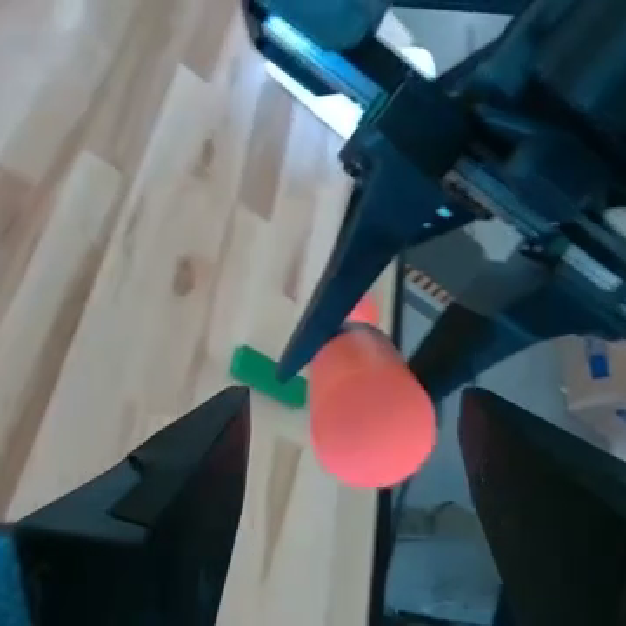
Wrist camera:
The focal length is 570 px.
The green block at pixel (253, 367), left or right of the fingertips, and how much?
left by 6.1 centimeters

What is the forward (approach-axis) distance from the jaw tips to the green block at pixel (253, 367)?
32.6 centimeters

